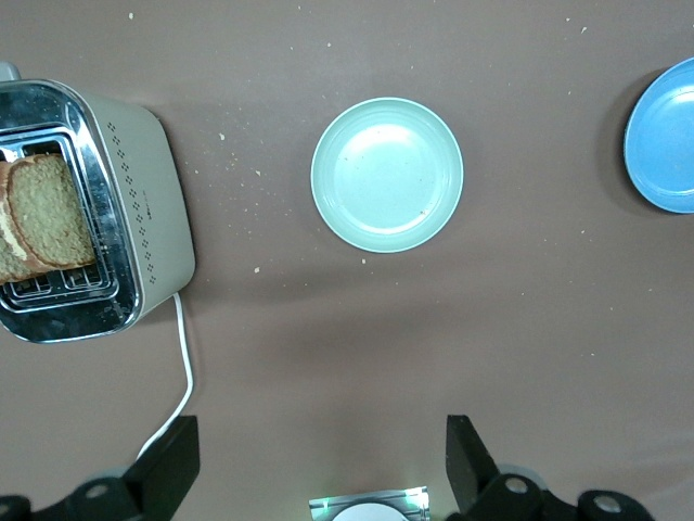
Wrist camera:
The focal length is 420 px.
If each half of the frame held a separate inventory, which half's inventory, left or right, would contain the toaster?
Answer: left
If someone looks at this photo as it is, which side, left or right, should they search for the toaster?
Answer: left
